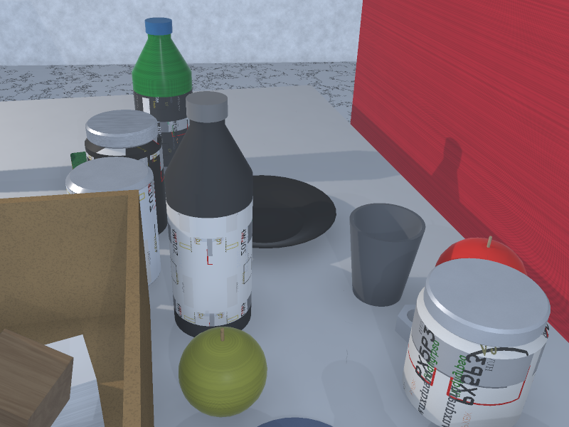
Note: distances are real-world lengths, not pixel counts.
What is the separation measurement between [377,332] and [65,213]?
276mm

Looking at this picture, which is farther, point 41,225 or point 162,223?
point 162,223

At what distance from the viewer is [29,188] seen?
0.707m

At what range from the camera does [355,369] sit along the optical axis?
1.541 ft

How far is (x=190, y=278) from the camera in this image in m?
0.464

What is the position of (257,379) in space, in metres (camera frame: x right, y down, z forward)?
(-0.018, 0.115, 0.405)

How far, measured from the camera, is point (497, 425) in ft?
1.336

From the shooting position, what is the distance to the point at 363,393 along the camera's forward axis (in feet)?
1.471

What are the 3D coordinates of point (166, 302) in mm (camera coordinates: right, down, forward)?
(-107, 81, 533)

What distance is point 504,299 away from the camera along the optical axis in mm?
395

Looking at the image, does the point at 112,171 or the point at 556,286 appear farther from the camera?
the point at 556,286

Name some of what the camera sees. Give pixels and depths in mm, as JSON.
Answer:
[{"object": "bottle", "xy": [210, 221], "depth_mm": 435}, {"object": "cup", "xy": [383, 257], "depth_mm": 503}, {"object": "jar", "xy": [475, 344], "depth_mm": 378}]

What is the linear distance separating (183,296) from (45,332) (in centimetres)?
12.2

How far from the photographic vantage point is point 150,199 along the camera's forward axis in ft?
1.686

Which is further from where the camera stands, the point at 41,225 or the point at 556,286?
the point at 556,286

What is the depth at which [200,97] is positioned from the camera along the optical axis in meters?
0.421

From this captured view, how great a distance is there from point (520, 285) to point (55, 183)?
21.71 inches

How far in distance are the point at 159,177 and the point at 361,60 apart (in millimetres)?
613
